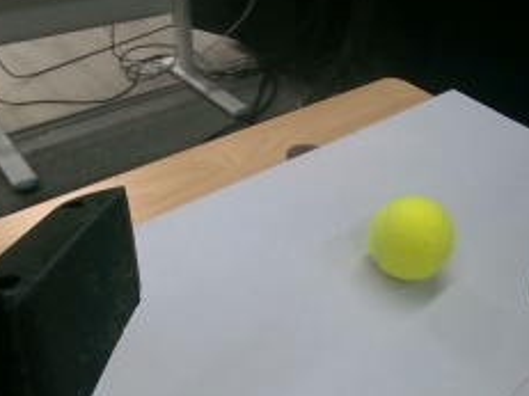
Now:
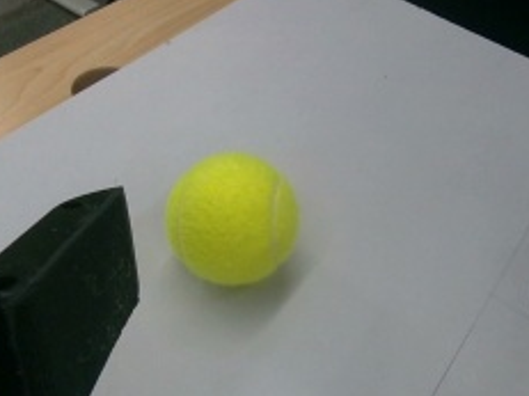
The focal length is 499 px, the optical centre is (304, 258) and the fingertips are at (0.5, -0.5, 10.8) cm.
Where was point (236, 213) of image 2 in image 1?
[423, 227]
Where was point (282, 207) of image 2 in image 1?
[449, 231]
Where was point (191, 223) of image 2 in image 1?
[393, 230]
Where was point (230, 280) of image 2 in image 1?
[406, 275]
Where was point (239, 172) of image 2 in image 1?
[426, 204]
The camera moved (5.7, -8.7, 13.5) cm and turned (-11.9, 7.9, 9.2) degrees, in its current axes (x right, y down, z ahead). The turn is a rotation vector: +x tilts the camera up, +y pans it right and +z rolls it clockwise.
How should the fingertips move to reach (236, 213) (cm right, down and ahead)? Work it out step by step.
Same point in image 1: (423, 227)
Lens distortion: small
With the camera's turn undone = (423, 227) rotated by (11.9, -7.9, -9.2) degrees = (340, 109)
Disparity in x = 340 - 236 = 104 px
Pixels from centre = 340 - 304 = 36 px
Depth = (focal length * move right - pixels from centre * move ahead) / disparity = (499 * 5.7 - 36 * 13.5) / 104 = (2844.3 - 486) / 104 = 2358.3 / 104 = 22.7 cm
Right of the camera = (x - centre x) * depth / focal length = (236 - 304) * 22.7 / 499 = -3.1 cm
Down from the camera = (y - centre y) * depth / focal length = (213 - 258) * 22.7 / 499 = -2.0 cm
From the fingertips = (right, down, depth) - fingertips = (-3.1, -2.0, 22.7) - (0.5, -0.5, 10.8) = (-3.6, -1.5, 11.9) cm
Would closing now pinch that exact spot? no
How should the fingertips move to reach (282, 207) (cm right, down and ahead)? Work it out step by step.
Same point in image 1: (449, 231)
Lens distortion: small
With the camera's turn undone = (449, 231) rotated by (11.9, -7.9, -9.2) degrees = (366, 109)
Disparity in y = 109 - 207 = -98 px
Pixels from centre = 109 - 258 = -149 px
Depth = (focal length * move down - pixels from centre * move ahead) / disparity = (499 * (-8.7) - (-149) * 13.5) / (-98) = (-4341.3 - (-2011.5)) / (-98) = -2329.8 / (-98) = 23.8 cm
Right of the camera = (x - centre x) * depth / focal length = (282 - 304) * 23.8 / 499 = -1.0 cm
Down from the camera = (y - centre y) * depth / focal length = (207 - 258) * 23.8 / 499 = -2.4 cm
From the fingertips = (right, down, depth) - fingertips = (-1.0, -2.4, 23.8) - (0.5, -0.5, 10.8) = (-1.5, -1.9, 13.0) cm
Would closing now pinch that exact spot? no
